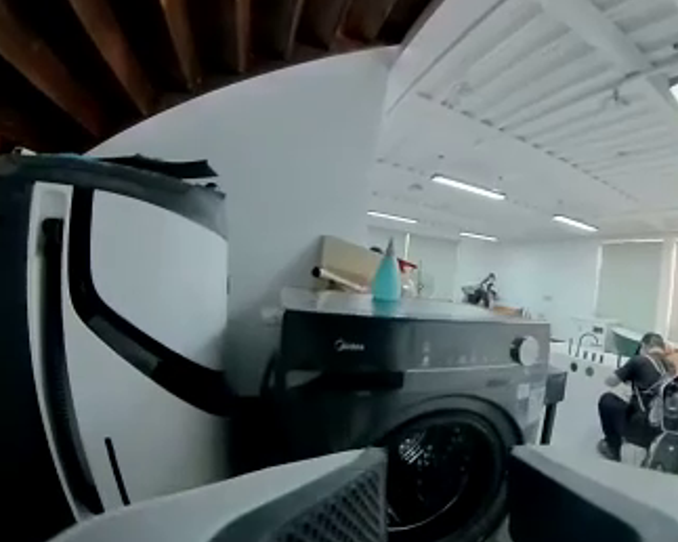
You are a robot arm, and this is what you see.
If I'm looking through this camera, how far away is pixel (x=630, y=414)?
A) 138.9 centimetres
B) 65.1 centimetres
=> A
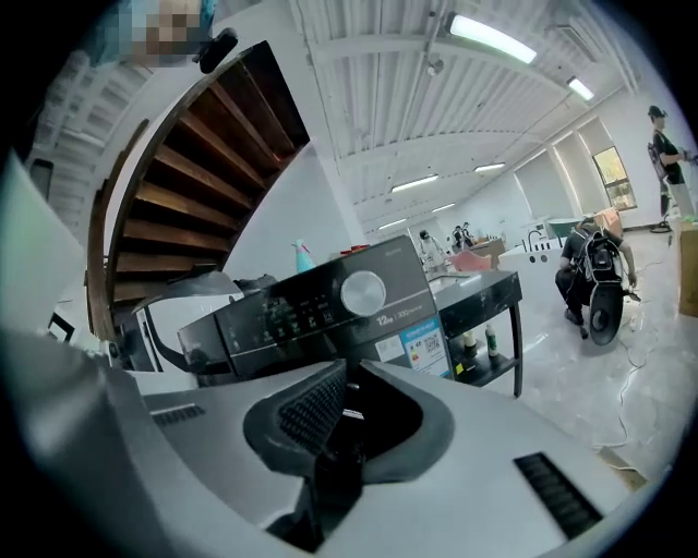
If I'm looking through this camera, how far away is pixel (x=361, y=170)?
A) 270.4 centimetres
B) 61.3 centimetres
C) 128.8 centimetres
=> A
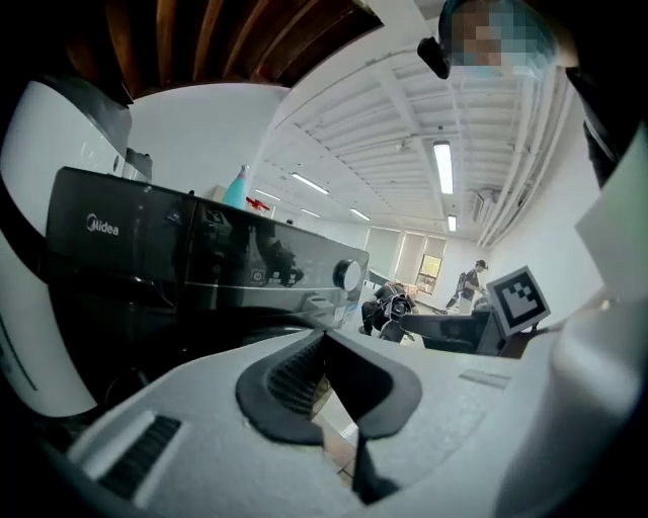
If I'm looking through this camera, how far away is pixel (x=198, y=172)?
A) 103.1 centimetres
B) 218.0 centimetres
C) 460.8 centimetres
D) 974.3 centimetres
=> A
